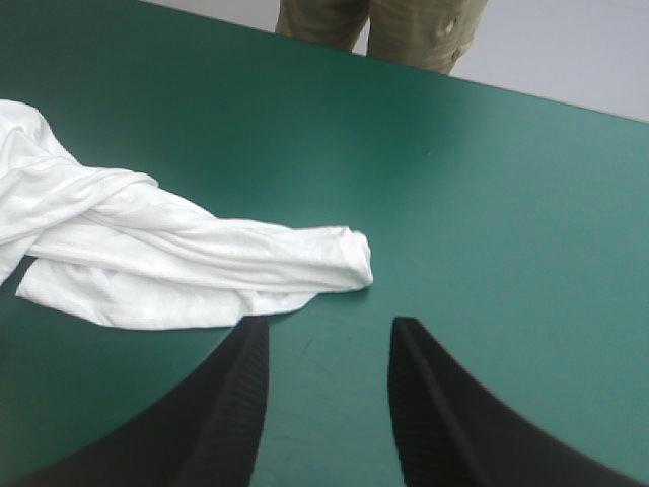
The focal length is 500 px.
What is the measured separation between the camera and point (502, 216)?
0.517 m

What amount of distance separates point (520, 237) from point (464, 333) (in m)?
0.122

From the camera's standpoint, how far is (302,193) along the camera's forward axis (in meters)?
0.526

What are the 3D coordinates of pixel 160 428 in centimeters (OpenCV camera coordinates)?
(-2.3, 3.0, 7.2)

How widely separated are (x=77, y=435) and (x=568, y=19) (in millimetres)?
2012

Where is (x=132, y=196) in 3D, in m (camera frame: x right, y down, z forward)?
(-0.191, -0.024, 0.503)

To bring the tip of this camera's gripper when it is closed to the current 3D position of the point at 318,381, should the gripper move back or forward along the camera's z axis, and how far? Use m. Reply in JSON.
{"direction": "forward", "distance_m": 0.303}

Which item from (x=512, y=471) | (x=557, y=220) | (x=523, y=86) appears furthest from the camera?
(x=523, y=86)

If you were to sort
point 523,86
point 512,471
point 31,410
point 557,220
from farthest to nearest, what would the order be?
point 523,86 > point 557,220 > point 31,410 > point 512,471

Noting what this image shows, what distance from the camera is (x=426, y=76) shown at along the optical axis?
2.055 feet

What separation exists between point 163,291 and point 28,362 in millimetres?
120

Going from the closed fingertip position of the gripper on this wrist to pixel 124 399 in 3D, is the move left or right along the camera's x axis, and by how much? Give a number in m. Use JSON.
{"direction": "left", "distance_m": 0.164}

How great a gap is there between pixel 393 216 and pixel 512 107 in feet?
0.719

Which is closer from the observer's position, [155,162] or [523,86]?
[155,162]

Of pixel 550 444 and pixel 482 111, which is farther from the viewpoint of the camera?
pixel 482 111

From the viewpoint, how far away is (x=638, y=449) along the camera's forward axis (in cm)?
40.3

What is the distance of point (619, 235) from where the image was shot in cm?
50.7

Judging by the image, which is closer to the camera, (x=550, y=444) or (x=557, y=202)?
(x=550, y=444)

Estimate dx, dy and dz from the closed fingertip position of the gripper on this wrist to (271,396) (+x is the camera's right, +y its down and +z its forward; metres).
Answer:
(-0.045, 0.114, 0.294)

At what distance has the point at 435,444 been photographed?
0.263 ft

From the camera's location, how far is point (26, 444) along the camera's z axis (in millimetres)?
393

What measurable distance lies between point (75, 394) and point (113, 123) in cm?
29.6

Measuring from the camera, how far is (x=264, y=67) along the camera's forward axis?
625 mm

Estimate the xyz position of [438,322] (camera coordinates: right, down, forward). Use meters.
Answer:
(0.104, 0.093, 0.455)

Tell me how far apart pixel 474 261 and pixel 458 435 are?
0.436 metres

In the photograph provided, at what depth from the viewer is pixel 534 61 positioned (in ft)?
5.644

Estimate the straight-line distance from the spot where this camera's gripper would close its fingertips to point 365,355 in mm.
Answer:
329
